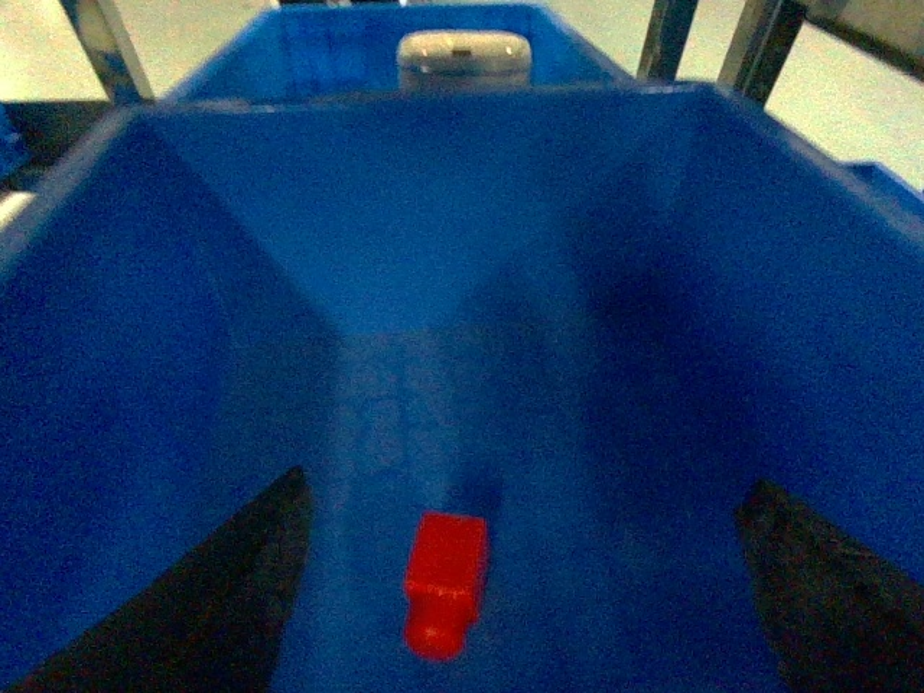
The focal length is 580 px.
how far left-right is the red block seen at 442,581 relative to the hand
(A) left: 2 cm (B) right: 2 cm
(A)
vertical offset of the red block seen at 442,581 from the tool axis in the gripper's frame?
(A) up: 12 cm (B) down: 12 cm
(B)
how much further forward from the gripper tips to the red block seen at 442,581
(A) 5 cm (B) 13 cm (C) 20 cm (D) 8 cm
(D)
